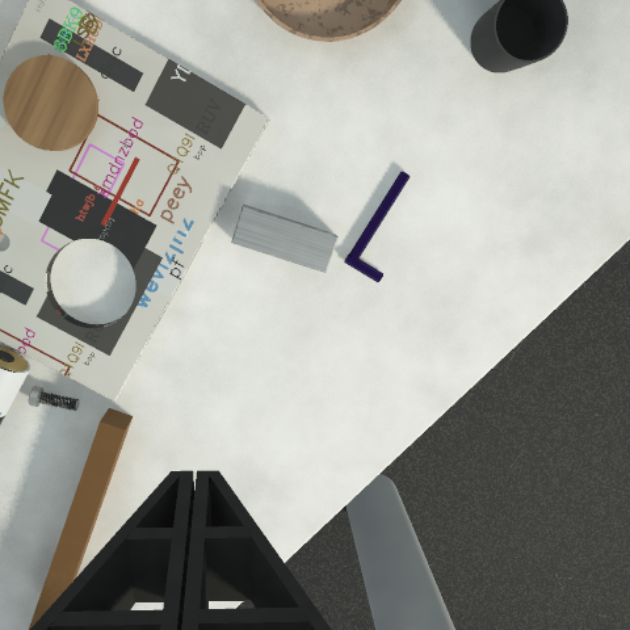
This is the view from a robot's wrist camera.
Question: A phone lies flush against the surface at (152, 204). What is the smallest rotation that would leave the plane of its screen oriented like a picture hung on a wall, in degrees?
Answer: 90 deg

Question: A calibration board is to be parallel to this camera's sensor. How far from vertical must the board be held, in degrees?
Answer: 78 deg

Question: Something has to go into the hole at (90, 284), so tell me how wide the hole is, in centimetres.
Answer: 5 centimeters

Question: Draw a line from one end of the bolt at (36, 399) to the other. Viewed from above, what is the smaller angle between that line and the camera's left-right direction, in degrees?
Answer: 14 deg

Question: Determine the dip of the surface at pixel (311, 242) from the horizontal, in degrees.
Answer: 0 deg

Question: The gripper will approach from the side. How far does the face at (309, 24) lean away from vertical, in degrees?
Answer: 89 deg

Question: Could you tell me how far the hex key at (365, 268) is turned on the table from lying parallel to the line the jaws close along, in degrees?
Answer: 59 deg

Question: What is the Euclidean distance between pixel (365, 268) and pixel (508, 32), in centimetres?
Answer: 15 centimeters

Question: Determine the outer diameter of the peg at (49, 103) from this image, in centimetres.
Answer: 5 centimeters

